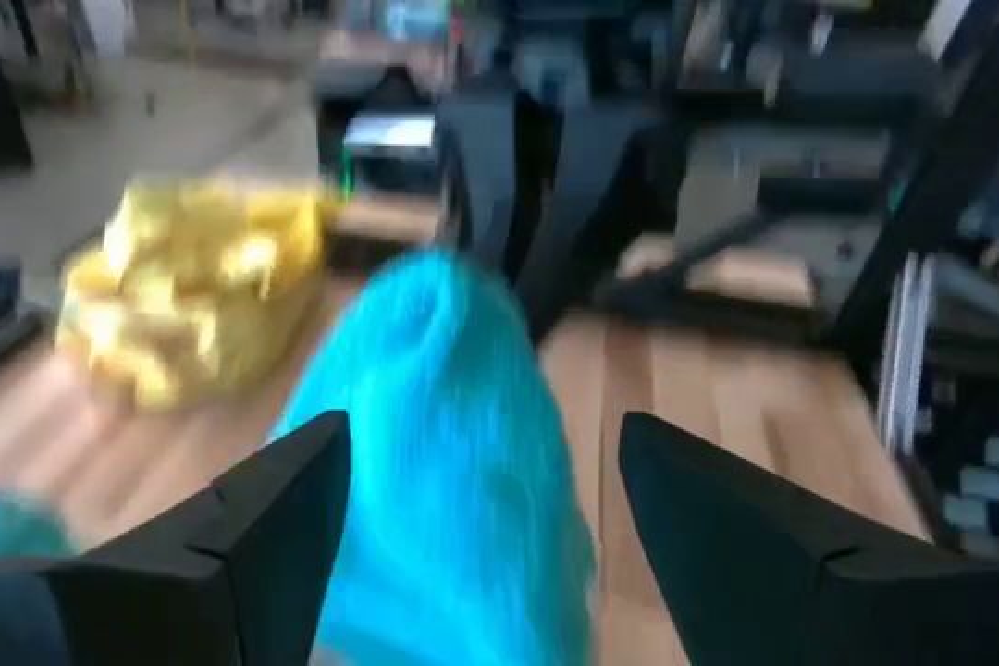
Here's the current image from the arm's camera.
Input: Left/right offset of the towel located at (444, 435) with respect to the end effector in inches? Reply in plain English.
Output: 0.4 in to the left.
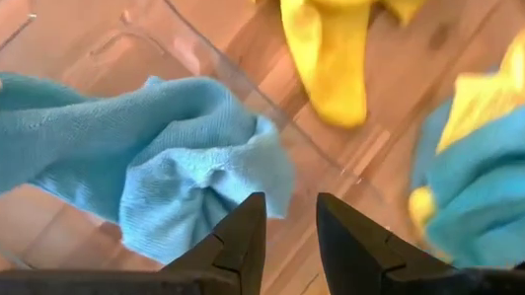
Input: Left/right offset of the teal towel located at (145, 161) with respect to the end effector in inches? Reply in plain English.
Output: 3.7 in to the left.
